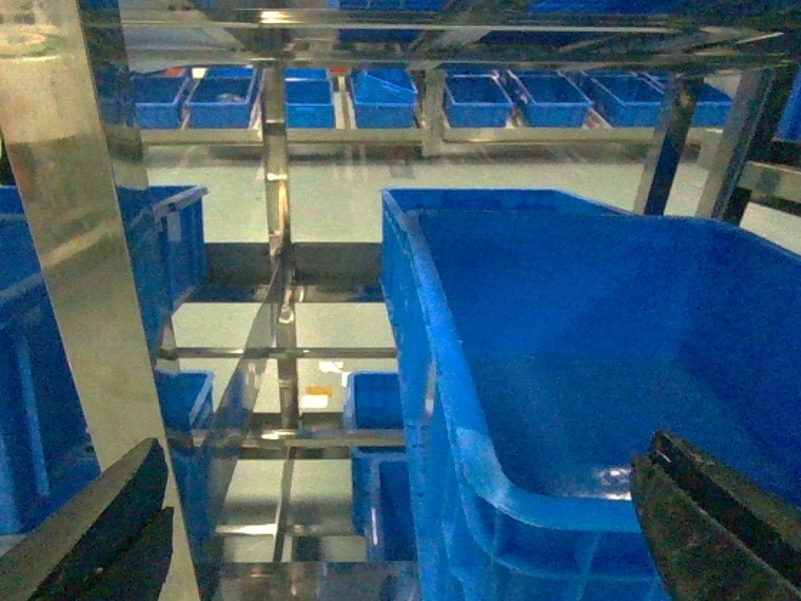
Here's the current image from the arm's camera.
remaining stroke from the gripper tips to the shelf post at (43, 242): 5.4 in
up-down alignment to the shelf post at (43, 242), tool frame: Down 0.8 in
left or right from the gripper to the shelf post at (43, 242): Left
